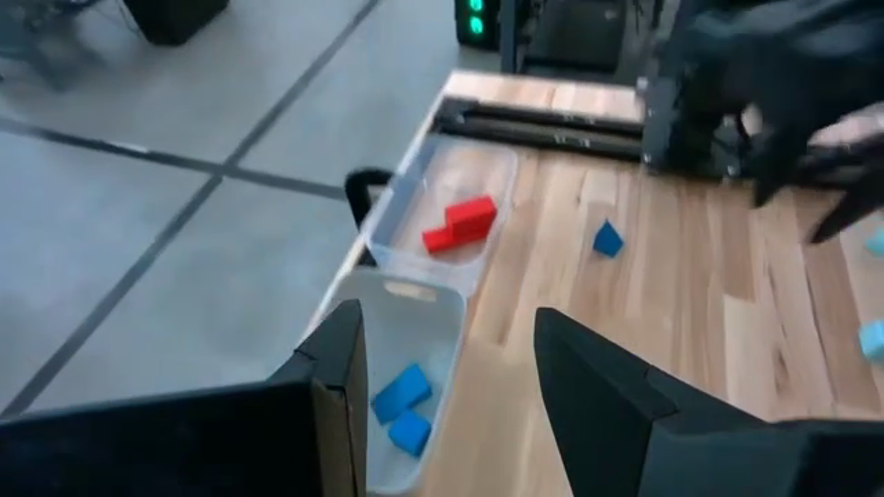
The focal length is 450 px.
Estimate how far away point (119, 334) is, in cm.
156.4
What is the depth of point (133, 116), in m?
2.413
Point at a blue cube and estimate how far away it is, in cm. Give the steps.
Location: (409, 430)
Endpoints: (394, 423), (425, 441)
Size in the image = sqrt((425 - 394)^2 + (441 - 423)^2) = 36 px
Physical size ≈ 3.3 cm
Distance from the camera = focal length * physical size / size in the image = 450 * 3.3 / 36 = 41.2 cm
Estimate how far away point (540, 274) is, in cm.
54.8
